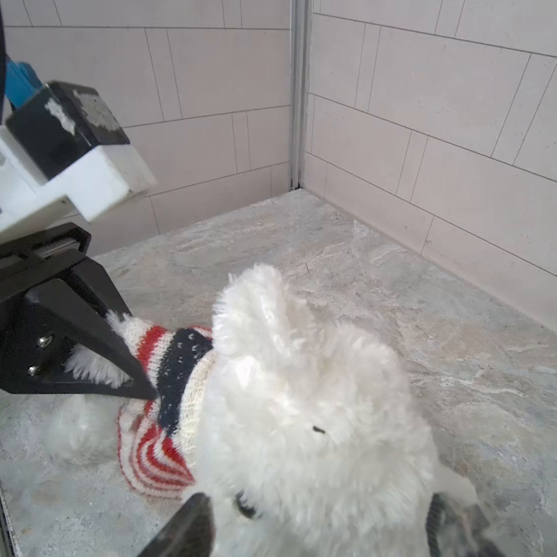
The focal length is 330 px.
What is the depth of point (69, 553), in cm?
31.0
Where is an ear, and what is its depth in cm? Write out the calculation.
Pixel: (262, 326)
Edges: (216, 303), (318, 329)
Size in the image = sqrt((318 - 216)**2 + (329 - 303)**2) = 105 px
Real size ~ 4.3 cm
Distance = focal length * real size / size in the image = 330 * 4.3 / 105 = 13.5 cm
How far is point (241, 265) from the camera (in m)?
0.630
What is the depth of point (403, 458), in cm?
12.1
